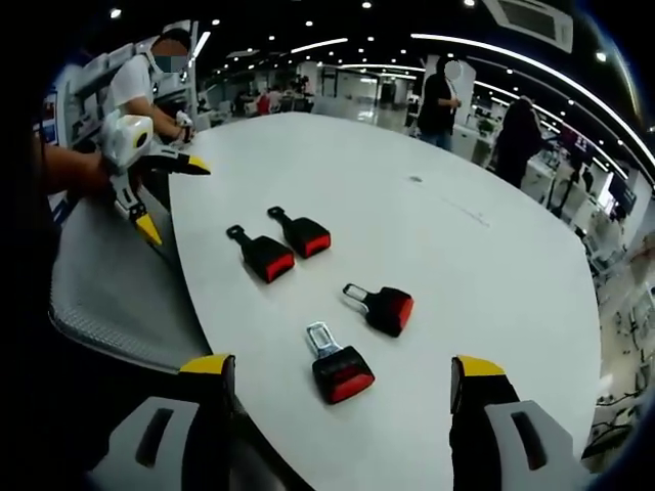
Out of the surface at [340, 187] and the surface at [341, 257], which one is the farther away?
the surface at [340, 187]
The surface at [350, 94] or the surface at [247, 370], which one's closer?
the surface at [247, 370]
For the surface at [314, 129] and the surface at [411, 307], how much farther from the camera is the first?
around 77.3 centimeters
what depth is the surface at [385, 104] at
around 414.5 centimeters
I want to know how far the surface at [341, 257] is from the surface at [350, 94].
around 557.3 centimeters
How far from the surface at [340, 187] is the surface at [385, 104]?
around 506.2 centimeters
